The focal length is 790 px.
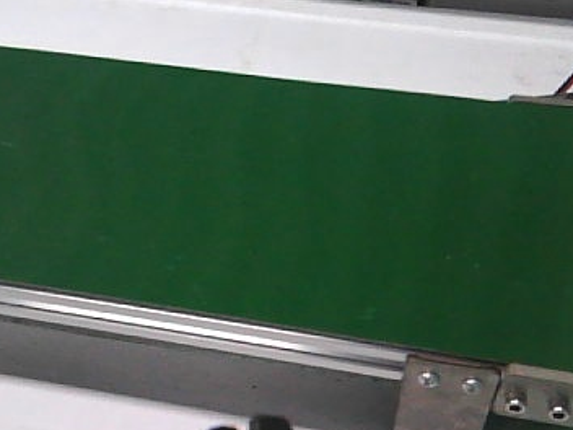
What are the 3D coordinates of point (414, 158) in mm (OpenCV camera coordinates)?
(55, -24, 348)

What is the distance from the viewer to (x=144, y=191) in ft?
1.117

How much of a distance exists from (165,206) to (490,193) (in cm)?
13.5

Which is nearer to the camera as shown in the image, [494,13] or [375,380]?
[375,380]

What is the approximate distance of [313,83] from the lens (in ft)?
1.246

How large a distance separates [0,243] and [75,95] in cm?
9.0

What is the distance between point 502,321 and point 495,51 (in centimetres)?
24.4

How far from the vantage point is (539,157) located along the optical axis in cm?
34.7

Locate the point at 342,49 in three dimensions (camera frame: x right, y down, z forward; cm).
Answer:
(3.4, -10.0, 49.8)

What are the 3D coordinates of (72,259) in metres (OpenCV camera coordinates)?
(-0.086, 0.018, 0.318)

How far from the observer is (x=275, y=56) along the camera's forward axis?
1.629 feet

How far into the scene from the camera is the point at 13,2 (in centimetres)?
54.1

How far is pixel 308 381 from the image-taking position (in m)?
0.323

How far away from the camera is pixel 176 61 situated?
49.8cm

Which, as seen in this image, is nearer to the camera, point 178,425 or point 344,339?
point 344,339

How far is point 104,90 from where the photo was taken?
38.1cm

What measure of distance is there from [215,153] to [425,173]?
0.300ft

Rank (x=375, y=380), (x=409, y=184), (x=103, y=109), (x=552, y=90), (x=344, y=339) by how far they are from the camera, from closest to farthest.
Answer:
(x=344, y=339) → (x=375, y=380) → (x=409, y=184) → (x=103, y=109) → (x=552, y=90)

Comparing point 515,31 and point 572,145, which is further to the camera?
point 515,31

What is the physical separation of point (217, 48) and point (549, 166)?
23.7 centimetres

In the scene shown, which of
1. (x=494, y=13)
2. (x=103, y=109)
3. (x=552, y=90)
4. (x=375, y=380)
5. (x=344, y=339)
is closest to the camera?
(x=344, y=339)

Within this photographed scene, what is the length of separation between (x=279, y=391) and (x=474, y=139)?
13.9cm

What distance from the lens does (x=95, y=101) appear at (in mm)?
376
